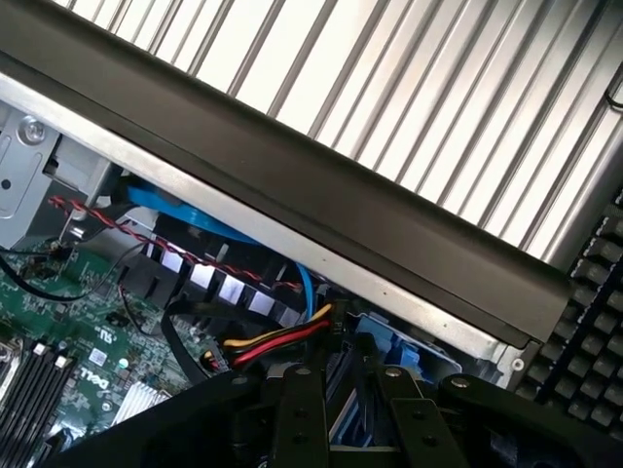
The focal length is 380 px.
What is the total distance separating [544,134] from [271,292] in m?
0.273

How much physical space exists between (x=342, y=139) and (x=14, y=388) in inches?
13.95

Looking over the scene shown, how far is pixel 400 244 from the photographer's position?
15.6cm

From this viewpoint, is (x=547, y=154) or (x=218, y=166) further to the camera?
(x=547, y=154)

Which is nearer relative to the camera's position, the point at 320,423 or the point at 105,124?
the point at 320,423

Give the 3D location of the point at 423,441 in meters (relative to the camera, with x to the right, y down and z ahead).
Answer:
(0.022, 0.040, 0.075)

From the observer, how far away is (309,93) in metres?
0.332

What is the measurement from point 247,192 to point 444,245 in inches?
3.28

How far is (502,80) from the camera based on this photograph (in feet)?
1.071

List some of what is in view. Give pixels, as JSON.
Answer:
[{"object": "red-yellow-black cable", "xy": [278, 340]}, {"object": "disk", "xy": [346, 414]}]

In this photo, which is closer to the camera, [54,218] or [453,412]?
[453,412]

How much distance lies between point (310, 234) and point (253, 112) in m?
0.058

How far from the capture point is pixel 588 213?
318 mm

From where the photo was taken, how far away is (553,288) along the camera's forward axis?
15.6 centimetres

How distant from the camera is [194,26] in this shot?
0.331 meters

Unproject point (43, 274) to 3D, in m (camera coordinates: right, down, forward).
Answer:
(-0.220, 0.030, 0.312)

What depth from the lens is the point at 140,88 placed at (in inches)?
6.28

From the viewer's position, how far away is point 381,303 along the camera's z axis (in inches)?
6.22
